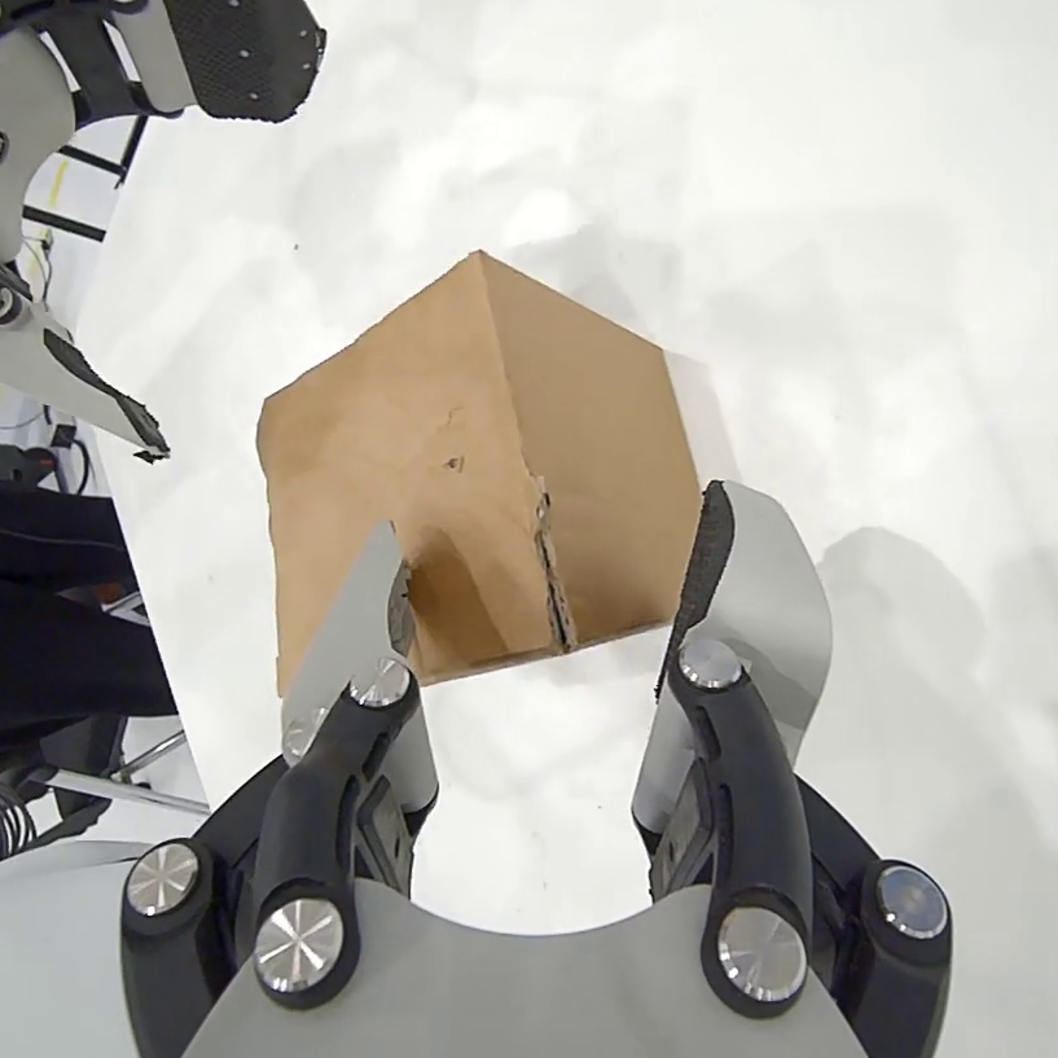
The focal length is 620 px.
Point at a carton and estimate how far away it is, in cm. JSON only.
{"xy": [465, 464], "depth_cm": 12.0}
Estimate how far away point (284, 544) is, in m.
0.15
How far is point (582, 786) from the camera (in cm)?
20.3
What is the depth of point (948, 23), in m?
0.14
